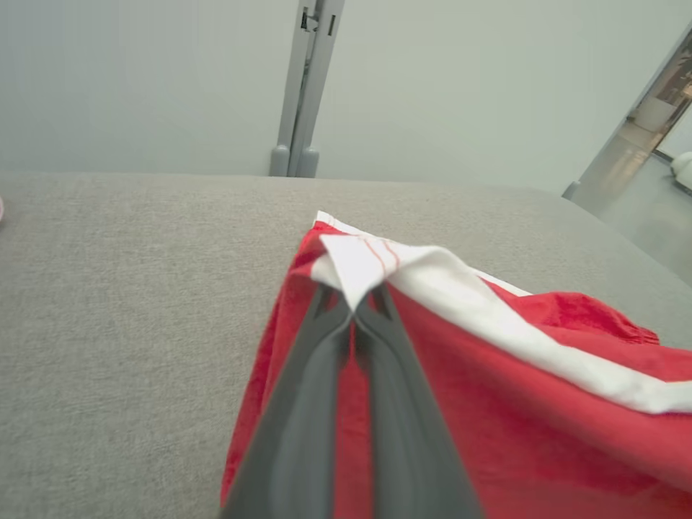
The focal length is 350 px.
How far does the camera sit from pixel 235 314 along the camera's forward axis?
23.1 cm

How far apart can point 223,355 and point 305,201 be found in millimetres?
200

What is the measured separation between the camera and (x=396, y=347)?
0.07 metres

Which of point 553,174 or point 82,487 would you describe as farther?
point 553,174

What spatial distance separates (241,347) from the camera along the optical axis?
8.46 inches

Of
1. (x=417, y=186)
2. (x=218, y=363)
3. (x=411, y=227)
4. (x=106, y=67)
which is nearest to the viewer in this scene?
(x=218, y=363)

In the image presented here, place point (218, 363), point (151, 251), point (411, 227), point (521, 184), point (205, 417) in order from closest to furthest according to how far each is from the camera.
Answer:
point (205, 417)
point (218, 363)
point (151, 251)
point (411, 227)
point (521, 184)

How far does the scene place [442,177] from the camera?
38.12 inches

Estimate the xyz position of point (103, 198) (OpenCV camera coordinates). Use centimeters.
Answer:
(-20.5, -5.2, 28.8)

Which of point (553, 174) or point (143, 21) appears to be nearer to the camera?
point (143, 21)

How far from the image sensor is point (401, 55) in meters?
0.70

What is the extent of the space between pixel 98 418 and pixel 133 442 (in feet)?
0.07

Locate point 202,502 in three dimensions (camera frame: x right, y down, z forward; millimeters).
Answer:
(-64, 109, 156)

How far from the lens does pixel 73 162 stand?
0.60 meters

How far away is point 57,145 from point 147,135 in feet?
0.48

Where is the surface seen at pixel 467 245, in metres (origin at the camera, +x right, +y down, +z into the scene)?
(0.132, -0.015, 0.381)

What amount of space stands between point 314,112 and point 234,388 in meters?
0.65

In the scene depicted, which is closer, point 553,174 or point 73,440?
point 73,440

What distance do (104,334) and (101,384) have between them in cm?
3.2

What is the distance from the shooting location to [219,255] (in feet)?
0.88

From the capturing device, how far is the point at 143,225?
272mm

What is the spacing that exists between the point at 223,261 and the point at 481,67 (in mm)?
788

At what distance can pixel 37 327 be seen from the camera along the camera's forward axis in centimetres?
18.9
